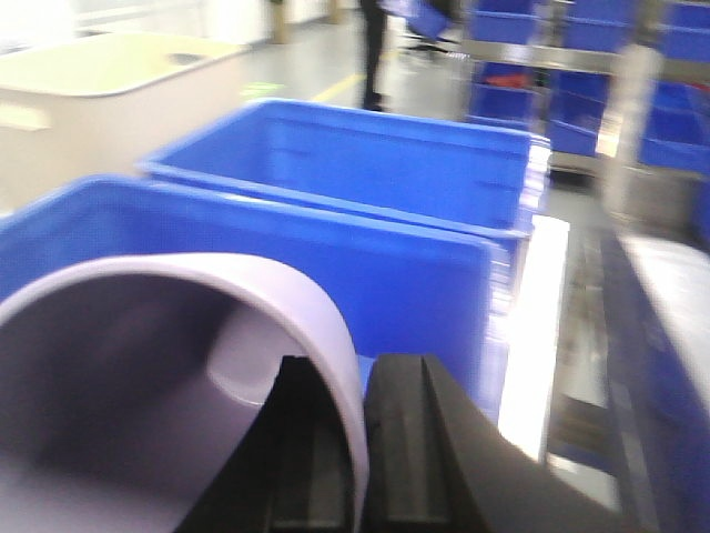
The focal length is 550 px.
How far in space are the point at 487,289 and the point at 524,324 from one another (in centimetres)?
19.6

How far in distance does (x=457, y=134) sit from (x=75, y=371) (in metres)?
0.70

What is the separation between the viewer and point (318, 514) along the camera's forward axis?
0.252 feet

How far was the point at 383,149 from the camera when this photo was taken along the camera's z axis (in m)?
0.82

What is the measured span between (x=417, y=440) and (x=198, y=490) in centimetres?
7.9

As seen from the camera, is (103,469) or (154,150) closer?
(103,469)

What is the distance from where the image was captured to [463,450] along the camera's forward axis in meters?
0.08

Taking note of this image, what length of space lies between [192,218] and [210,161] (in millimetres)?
187

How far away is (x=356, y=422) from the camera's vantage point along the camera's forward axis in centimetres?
9.4

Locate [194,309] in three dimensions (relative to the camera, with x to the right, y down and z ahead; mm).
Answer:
(-49, 19, 169)

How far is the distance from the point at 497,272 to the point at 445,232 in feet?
0.22

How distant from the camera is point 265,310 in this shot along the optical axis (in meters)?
0.10

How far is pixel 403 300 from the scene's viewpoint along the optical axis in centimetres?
52.6

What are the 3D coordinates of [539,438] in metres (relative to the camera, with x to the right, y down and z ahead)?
(0.152, 0.156, 0.452)

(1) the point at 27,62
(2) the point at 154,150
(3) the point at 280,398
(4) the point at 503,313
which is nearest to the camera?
(3) the point at 280,398

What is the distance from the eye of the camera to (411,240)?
0.49 metres

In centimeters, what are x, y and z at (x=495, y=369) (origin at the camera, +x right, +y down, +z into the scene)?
(8.9, 7.6, 34.6)

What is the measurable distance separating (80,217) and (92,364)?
466 mm

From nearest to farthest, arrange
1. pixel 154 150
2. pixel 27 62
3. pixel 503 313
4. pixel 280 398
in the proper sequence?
pixel 280 398
pixel 503 313
pixel 154 150
pixel 27 62

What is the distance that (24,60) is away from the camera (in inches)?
30.07

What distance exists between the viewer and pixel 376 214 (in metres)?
0.53

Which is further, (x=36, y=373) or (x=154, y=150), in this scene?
(x=154, y=150)

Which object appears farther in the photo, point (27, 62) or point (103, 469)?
point (27, 62)
